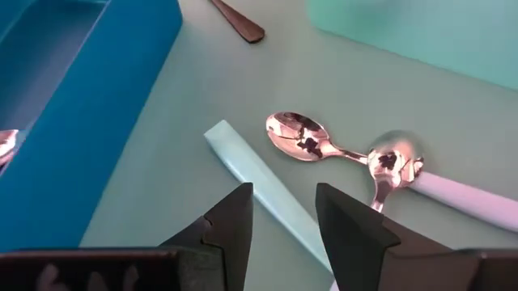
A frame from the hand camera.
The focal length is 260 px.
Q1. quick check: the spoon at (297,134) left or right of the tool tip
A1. Right.

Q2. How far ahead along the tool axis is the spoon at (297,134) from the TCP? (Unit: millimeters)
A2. 62 millimeters.

